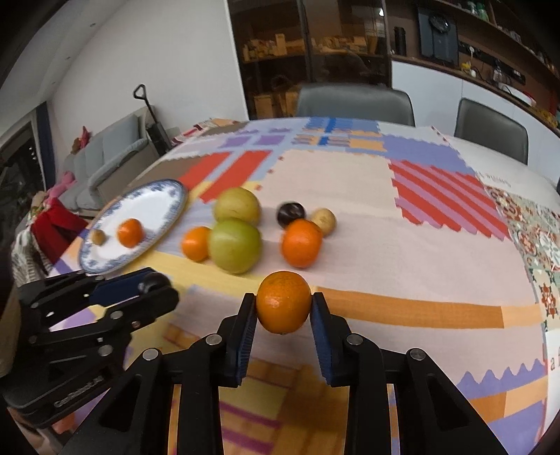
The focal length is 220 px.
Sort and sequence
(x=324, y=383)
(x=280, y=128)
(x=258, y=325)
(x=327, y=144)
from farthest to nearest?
(x=280, y=128) → (x=327, y=144) → (x=258, y=325) → (x=324, y=383)

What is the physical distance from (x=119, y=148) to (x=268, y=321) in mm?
2516

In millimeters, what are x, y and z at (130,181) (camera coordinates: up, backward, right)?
(548, -1550, -1393)

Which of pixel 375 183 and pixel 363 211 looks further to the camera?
pixel 375 183

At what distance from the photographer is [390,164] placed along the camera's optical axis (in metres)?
0.311

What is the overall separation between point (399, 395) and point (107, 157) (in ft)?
9.445

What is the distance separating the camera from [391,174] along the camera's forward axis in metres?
0.289

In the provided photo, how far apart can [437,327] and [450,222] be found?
5.57 inches

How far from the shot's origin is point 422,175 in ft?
0.921

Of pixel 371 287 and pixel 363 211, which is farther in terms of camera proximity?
pixel 363 211

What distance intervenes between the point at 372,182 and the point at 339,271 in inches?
6.41

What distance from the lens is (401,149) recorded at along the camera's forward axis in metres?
0.354

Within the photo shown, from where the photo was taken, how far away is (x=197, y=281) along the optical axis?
0.194m

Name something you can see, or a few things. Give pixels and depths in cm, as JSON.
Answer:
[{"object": "orange", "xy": [283, 302], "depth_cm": 10.0}]

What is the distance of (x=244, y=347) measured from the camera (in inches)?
3.11

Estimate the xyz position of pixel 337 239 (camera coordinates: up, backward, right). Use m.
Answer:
(0.001, -0.209, 0.053)

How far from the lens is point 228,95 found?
1.353 m

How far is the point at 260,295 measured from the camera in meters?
0.108
